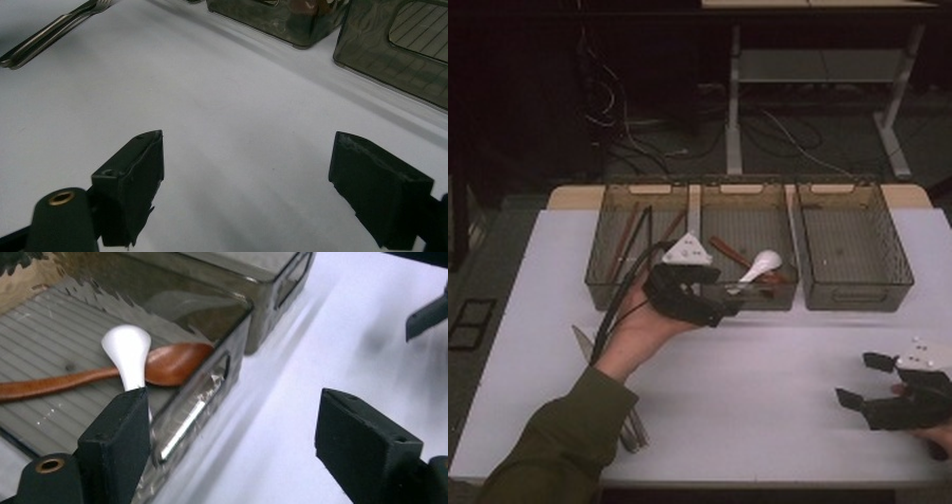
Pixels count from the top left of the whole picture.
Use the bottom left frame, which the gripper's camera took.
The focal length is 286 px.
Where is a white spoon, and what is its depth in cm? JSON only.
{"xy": [129, 351], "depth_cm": 23.4}
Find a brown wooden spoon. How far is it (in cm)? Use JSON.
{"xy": [172, 364], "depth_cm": 23.1}
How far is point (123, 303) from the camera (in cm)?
27.0
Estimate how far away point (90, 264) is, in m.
0.255
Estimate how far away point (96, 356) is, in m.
0.256
